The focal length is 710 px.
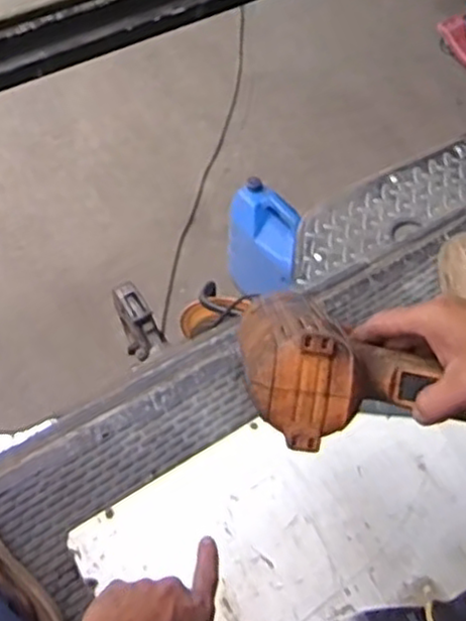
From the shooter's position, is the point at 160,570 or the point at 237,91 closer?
the point at 160,570

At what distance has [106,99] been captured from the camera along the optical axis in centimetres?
264.1

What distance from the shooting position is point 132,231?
2.18m

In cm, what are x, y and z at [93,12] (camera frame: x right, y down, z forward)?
(-8.6, -18.3, 41.2)

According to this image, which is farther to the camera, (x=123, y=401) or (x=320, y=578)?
(x=123, y=401)

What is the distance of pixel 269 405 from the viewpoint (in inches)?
17.48

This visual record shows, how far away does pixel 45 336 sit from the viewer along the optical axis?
6.316 ft

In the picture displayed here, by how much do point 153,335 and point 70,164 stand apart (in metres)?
1.50

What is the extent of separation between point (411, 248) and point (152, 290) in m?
1.12

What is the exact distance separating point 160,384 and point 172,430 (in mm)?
78

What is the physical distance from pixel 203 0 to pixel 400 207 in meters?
0.82

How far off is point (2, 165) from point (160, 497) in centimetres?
192.6

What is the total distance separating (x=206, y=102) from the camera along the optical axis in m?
2.63

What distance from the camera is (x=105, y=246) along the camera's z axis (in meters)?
2.13

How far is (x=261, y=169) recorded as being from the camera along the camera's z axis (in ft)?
7.67

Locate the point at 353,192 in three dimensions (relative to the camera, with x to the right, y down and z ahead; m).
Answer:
(0.210, -0.209, 1.242)

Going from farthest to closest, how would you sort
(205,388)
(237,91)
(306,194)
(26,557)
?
(237,91) > (306,194) > (205,388) > (26,557)

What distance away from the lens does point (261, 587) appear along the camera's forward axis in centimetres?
71.7

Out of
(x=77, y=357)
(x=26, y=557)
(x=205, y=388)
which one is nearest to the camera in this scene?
(x=26, y=557)

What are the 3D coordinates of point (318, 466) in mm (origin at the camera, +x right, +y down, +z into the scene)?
(89, 163, 785)

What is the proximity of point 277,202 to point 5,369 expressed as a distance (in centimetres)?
85.0

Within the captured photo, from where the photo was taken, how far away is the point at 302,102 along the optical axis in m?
2.54
